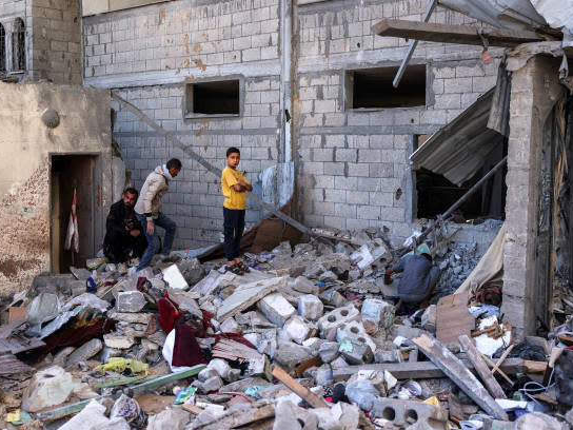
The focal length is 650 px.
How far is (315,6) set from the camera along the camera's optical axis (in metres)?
10.7

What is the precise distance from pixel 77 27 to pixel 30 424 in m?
11.1

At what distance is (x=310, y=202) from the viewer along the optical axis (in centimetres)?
1099

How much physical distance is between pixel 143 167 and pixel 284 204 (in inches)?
155

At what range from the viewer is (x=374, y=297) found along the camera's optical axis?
845 centimetres

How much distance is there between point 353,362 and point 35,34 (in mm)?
11824

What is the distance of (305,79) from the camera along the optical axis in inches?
428

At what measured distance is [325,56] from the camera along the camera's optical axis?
1059cm

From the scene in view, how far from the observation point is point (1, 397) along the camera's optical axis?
226 inches

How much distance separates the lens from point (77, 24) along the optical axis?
14481 mm

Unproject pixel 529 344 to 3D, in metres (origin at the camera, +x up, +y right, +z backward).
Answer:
(-1.23, 2.31, -6.23)

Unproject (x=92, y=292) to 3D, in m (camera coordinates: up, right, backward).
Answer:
(-1.00, -2.52, -8.40)

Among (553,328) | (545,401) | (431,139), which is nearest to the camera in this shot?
(545,401)

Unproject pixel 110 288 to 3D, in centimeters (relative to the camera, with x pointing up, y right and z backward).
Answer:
(-92, -222, -815)

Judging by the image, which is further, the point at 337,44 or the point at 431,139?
the point at 337,44

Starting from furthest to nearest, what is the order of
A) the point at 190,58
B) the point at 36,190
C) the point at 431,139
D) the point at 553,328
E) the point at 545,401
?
the point at 190,58 → the point at 36,190 → the point at 431,139 → the point at 553,328 → the point at 545,401

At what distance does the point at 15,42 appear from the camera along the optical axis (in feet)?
49.5

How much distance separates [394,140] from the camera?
390 inches

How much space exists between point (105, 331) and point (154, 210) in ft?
8.18

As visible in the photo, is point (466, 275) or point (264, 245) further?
point (264, 245)

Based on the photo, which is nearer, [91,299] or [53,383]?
[53,383]

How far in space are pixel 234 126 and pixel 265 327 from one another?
5.54 metres

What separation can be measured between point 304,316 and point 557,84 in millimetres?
3535
